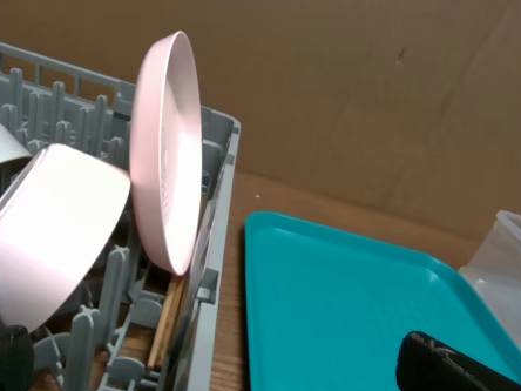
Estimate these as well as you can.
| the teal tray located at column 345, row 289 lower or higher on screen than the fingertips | higher |
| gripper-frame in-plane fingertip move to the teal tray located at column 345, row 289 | 14.1 centimetres right, 18.8 centimetres down |
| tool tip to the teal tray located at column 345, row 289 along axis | 26.9 centimetres |
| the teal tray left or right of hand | right |
